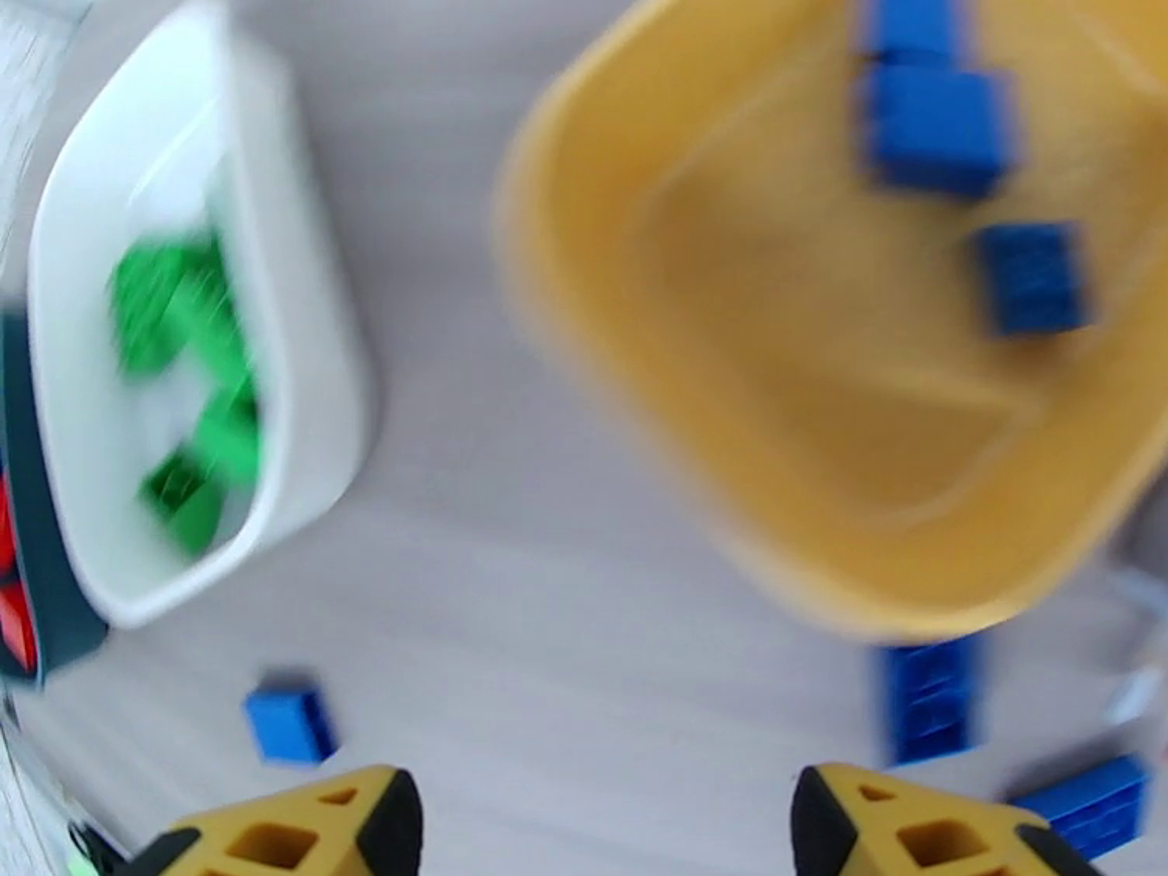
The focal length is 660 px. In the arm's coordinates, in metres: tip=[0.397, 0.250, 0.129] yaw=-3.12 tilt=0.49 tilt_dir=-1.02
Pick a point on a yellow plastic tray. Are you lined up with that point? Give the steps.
Yellow plastic tray: at (912, 469)
Where the gripper would land: (722, 614)
Offset right in the picture: about 0.057 m
Offset up in the picture: about 0.046 m
Picture right, in the arm's axes = (cos(yaw), sin(yaw)) = (cos(-3.12), sin(-3.12)) = (-1.000, -0.022)
Picture up, in the arm's axes = (-sin(yaw), cos(yaw)) = (0.022, -1.000)
Move = offset right * picture right + offset up * picture up = 0.057 * (-1.000, -0.022) + 0.046 * (0.022, -1.000) = (-0.056, -0.047) m
New position = tip + move = (0.397, 0.250) + (-0.056, -0.047) = (0.341, 0.203) m
Distance to move = sqrt((-0.056)^2 + (-0.047)^2) = 0.073 m
Lined up (within 0.02 m)? 0.073 >= 0.02, so no
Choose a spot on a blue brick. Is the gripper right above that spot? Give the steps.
Blue brick: at (938, 135)
Where the gripper would land: (722, 614)
Offset right in the picture: about 0.065 m
Offset up in the picture: about 0.134 m
Picture right, in the arm's axes = (cos(yaw), sin(yaw)) = (cos(-3.12), sin(-3.12)) = (-1.000, -0.022)
Picture up, in the arm's axes = (-sin(yaw), cos(yaw)) = (0.022, -1.000)
Move = offset right * picture right + offset up * picture up = 0.065 * (-1.000, -0.022) + 0.134 * (0.022, -1.000) = (-0.062, -0.135) m
New position = tip + move = (0.397, 0.250) + (-0.062, -0.135) = (0.335, 0.115) m
Distance to move = sqrt((-0.062)^2 + (-0.135)^2) = 0.149 m
Lined up (within 0.02 m)? 0.149 >= 0.02, so no
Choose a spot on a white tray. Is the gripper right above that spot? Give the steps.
White tray: at (196, 115)
Where the gripper would land: (722, 614)
Offset right in the picture: about -0.245 m
Offset up in the picture: about 0.224 m
Picture right, in the arm's axes = (cos(yaw), sin(yaw)) = (cos(-3.12), sin(-3.12)) = (-1.000, -0.022)
Picture up, in the arm's axes = (-sin(yaw), cos(yaw)) = (0.022, -1.000)
Move = offset right * picture right + offset up * picture up = -0.245 * (-1.000, -0.022) + 0.224 * (0.022, -1.000) = (0.250, -0.219) m
New position = tip + move = (0.397, 0.250) + (0.250, -0.219) = (0.647, 0.031) m
Distance to move = sqrt(0.250^2 + (-0.219)^2) = 0.332 m
Lined up (within 0.02 m)? 0.332 >= 0.02, so no
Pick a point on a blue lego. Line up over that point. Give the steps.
Blue lego: at (1033, 277)
Where the gripper would land: (722, 614)
Offset right in the picture: about 0.093 m
Offset up in the picture: about 0.100 m
Picture right, in the arm's axes = (cos(yaw), sin(yaw)) = (cos(-3.12), sin(-3.12)) = (-1.000, -0.022)
Picture up, in the arm's axes = (-sin(yaw), cos(yaw)) = (0.022, -1.000)
Move = offset right * picture right + offset up * picture up = 0.093 * (-1.000, -0.022) + 0.100 * (0.022, -1.000) = (-0.091, -0.102) m
New position = tip + move = (0.397, 0.250) + (-0.091, -0.102) = (0.306, 0.148) m
Distance to move = sqrt((-0.091)^2 + (-0.102)^2) = 0.137 m
Lined up before the move (within 0.02 m)? 0.137 >= 0.02, so no
